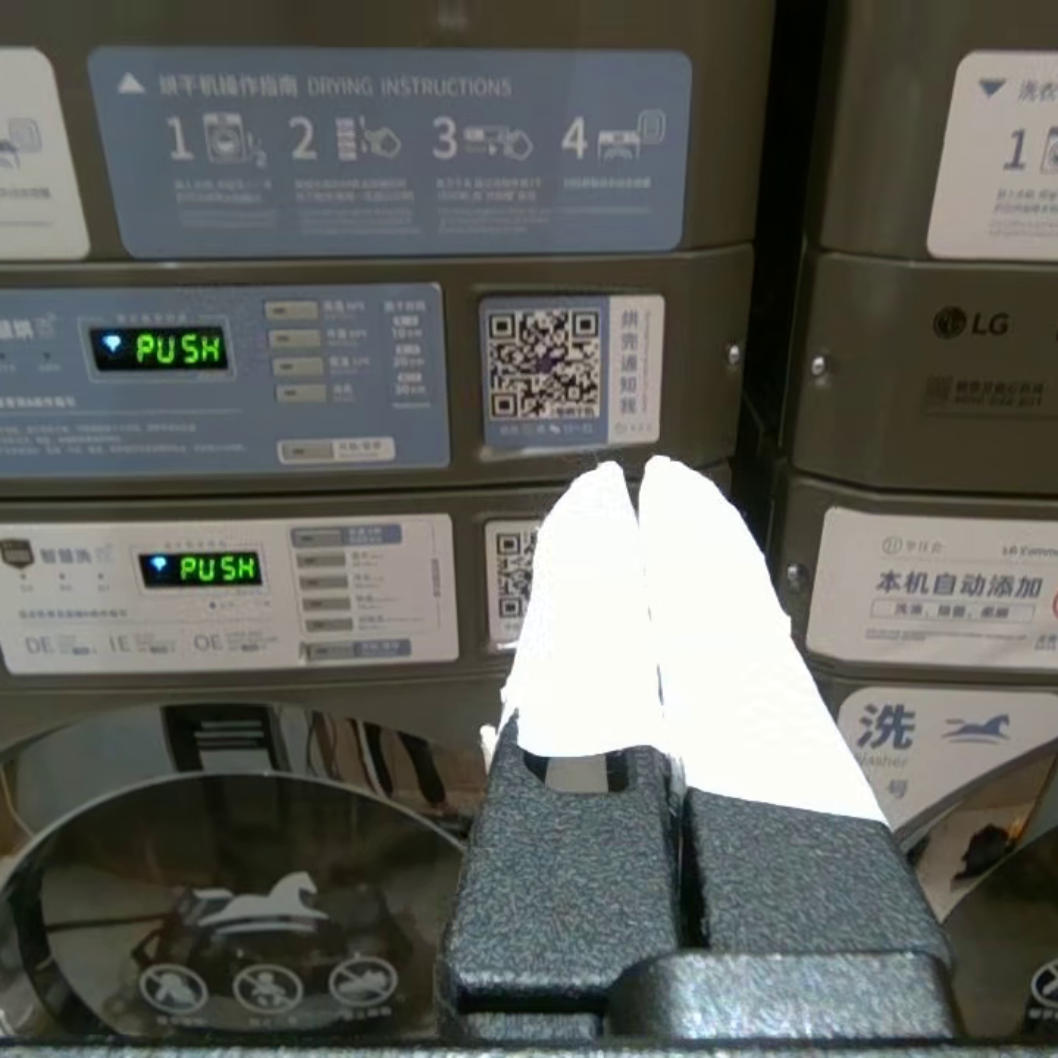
Estimate depth: the QR label @ 542,340. -> 528 mm
The QR label @ 542,340: how wide? -> 64 mm
